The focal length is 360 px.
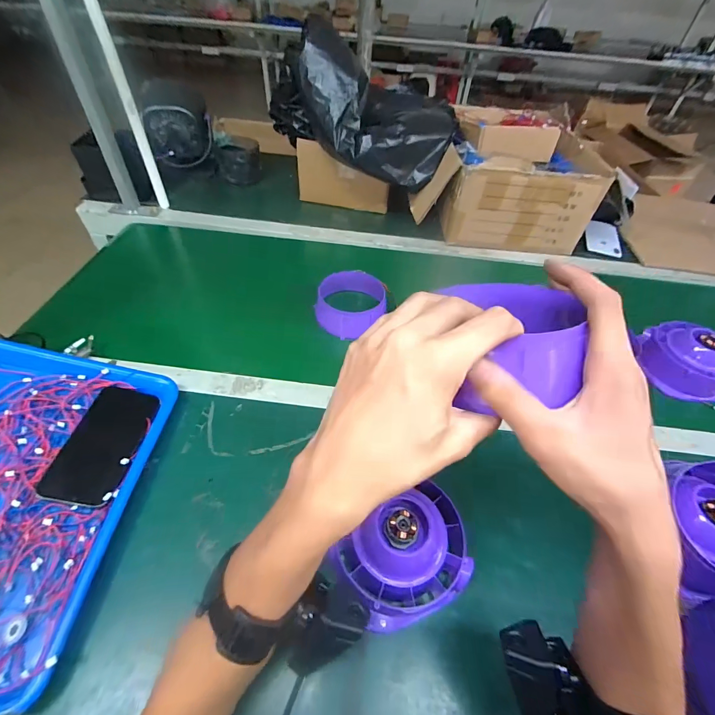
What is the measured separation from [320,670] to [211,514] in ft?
0.604

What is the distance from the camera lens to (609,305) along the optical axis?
20.4 centimetres

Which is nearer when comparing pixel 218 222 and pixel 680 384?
pixel 680 384

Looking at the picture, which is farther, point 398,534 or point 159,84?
point 159,84

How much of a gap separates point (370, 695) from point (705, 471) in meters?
0.437

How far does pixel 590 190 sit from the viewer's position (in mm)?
690

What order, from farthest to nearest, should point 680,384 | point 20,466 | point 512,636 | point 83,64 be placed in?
point 83,64
point 680,384
point 20,466
point 512,636

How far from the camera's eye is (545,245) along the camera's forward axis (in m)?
0.780

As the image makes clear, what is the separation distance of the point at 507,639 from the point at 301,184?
898 mm

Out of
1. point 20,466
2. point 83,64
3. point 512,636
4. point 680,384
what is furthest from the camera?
point 83,64

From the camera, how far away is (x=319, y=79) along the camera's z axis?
0.660 meters

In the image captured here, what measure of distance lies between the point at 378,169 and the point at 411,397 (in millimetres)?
672

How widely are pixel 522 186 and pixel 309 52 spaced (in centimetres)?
46.1

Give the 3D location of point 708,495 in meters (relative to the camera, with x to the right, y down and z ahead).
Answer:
(0.381, 0.150, 0.390)

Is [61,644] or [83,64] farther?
[83,64]

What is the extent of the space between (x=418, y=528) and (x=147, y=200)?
88.5cm

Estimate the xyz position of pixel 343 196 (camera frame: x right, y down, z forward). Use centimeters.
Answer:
(-3.5, -39.4, 87.5)

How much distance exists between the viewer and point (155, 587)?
0.357m

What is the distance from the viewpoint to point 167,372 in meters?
0.529

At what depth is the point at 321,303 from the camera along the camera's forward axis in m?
0.614

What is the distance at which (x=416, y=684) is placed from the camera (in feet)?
1.039

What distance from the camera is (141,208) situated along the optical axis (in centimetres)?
81.2

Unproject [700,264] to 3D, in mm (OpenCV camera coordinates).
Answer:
(867, -236, 906)
